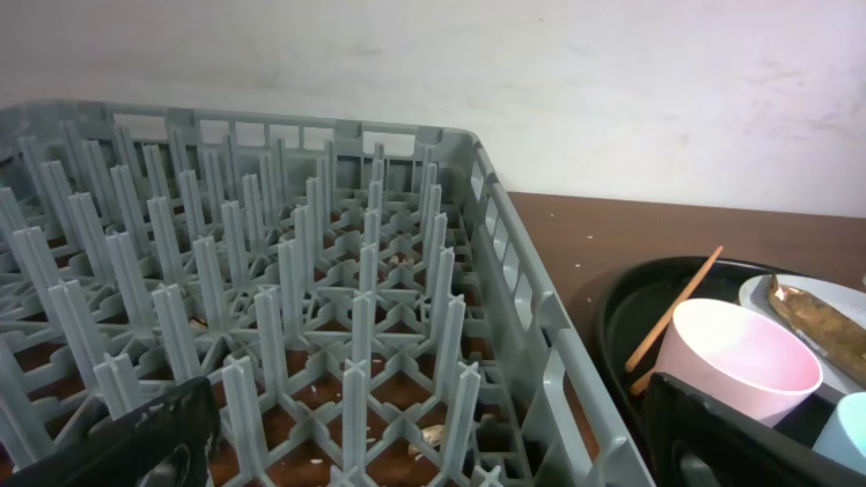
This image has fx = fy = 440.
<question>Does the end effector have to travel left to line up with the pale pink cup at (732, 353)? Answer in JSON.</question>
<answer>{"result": false}</answer>
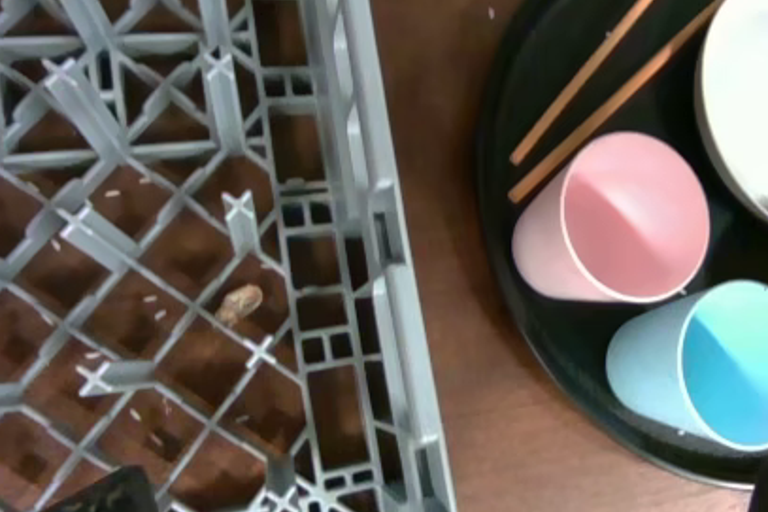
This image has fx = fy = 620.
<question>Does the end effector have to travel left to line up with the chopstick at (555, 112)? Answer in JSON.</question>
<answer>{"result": false}</answer>
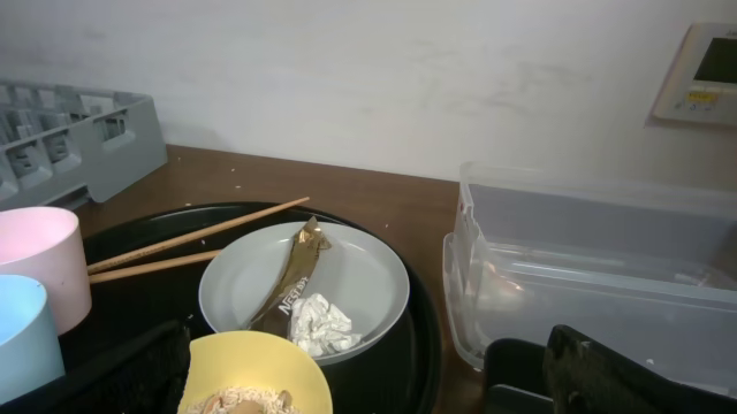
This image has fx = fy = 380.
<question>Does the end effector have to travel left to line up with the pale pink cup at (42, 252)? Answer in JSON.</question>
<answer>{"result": true}</answer>
